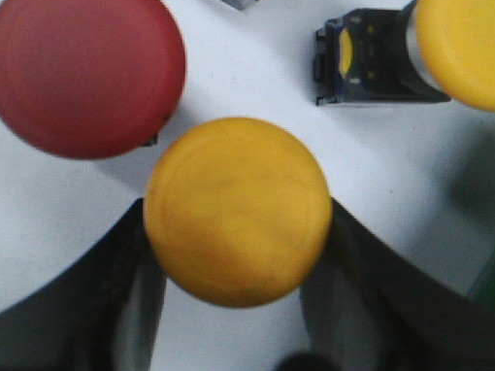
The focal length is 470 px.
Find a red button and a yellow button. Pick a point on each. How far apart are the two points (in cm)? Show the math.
Red button: at (84, 50), depth ~ 9.1 cm
Yellow button: at (237, 204), depth ~ 9.6 cm
Gap in the image plane ~ 4.2 cm
Depth gap = 9.6 - 9.1 = 0.5 cm
Straight-line distance = sqrt(gap in the image plane**2 + depth gap**2) = sqrt(4.2**2 + 0.5**2) = 4.2 cm
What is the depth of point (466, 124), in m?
0.19
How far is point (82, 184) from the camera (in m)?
0.16
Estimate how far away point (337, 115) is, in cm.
18.0
